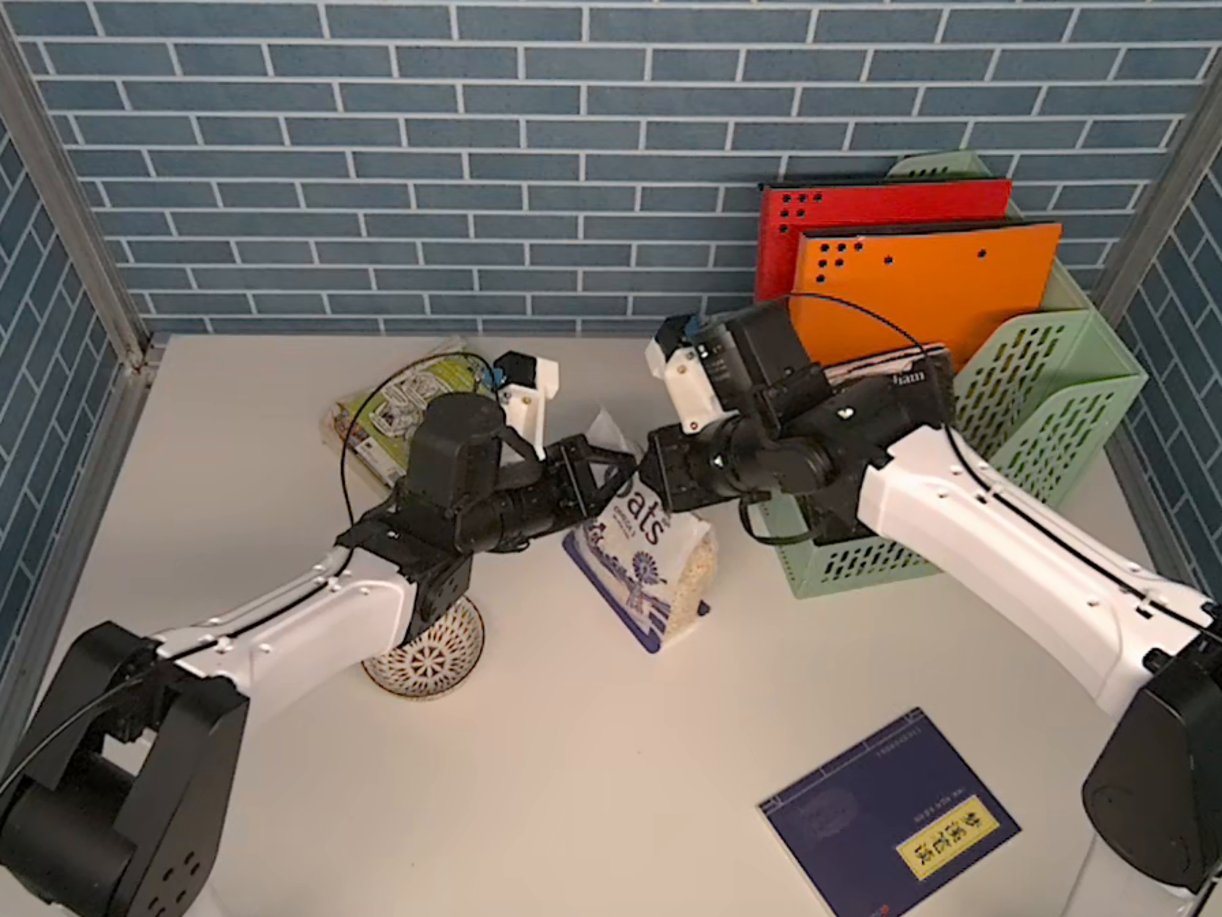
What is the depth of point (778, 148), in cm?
106.1
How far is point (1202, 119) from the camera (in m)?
1.015
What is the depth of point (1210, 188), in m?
1.053
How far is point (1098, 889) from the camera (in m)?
0.582
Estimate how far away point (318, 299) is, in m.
1.227
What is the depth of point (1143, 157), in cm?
106.9
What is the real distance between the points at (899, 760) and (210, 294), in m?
0.923
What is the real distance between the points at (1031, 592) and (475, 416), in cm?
36.5
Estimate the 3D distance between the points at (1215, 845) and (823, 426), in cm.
28.4
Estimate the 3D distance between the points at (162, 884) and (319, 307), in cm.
85.9
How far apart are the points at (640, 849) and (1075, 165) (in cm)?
83.3
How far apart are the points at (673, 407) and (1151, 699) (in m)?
0.390
